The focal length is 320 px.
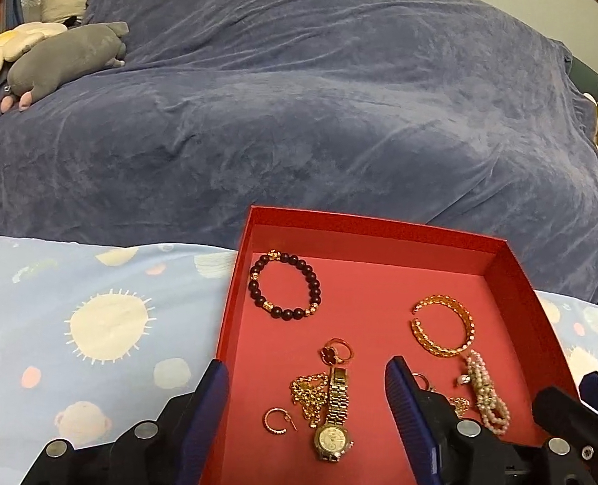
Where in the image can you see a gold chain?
(307,392)

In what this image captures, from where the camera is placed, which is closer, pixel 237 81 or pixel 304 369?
pixel 304 369

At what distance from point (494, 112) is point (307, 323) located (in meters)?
0.979

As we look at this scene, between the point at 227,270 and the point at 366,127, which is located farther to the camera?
the point at 366,127

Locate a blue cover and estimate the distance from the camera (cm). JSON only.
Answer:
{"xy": [297, 105], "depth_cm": 63.7}

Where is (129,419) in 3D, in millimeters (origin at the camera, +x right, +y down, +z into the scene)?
(-106, 104, 158)

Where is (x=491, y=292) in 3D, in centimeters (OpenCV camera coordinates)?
(18.9, 4.4, 27.7)

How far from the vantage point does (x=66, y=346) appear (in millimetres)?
186

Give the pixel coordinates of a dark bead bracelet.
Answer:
(285, 286)

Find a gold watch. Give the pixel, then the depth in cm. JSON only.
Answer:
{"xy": [334, 423], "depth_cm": 17.4}

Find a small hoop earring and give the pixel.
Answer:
(277, 420)

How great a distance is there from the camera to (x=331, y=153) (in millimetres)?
637

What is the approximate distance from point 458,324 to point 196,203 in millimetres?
587

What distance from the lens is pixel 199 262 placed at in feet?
0.872

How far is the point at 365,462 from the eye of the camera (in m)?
0.158

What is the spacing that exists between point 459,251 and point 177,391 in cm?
26.2

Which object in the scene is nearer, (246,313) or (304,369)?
(304,369)

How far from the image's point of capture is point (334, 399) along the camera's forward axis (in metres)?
0.184

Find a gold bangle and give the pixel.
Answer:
(443, 323)

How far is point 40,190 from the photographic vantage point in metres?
0.648

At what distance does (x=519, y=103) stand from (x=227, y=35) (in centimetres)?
98.4

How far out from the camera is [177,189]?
0.673 meters

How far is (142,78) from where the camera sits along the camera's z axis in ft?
2.339
